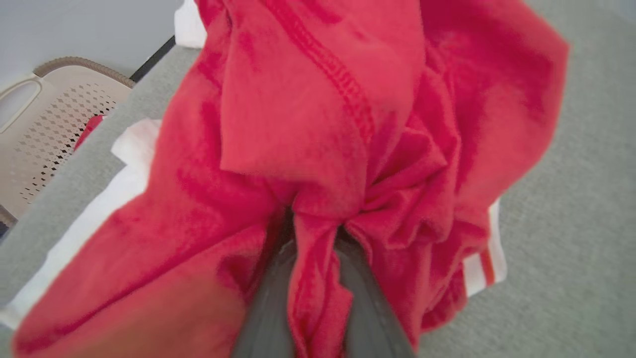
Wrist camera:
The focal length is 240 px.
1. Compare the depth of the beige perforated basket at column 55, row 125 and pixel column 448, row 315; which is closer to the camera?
Pixel column 448, row 315.
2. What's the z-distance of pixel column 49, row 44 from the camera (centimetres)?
34.3 cm.
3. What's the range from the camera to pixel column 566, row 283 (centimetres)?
10.8 cm.
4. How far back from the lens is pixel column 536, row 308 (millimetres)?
105 mm.
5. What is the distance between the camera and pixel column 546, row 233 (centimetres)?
11.5 cm.
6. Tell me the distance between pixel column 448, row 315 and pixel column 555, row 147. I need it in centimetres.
11.3 cm.
